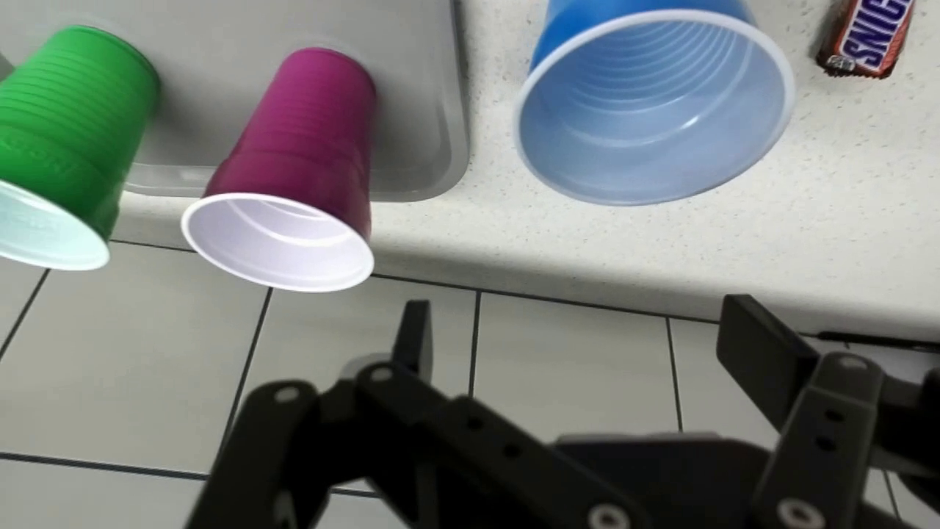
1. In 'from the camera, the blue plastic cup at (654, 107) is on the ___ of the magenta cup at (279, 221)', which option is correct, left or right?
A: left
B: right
B
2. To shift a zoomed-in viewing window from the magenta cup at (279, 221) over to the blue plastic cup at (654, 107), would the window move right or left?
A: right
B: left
A
